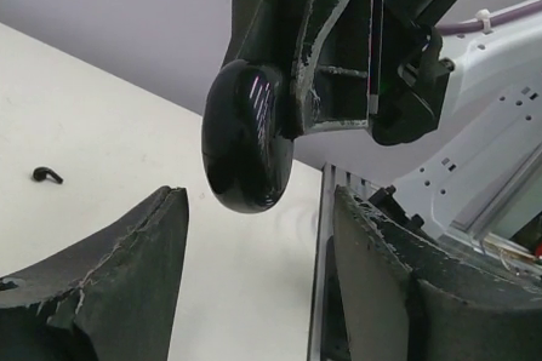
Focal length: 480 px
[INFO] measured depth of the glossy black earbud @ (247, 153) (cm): 13.1
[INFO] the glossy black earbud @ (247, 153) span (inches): 1.8
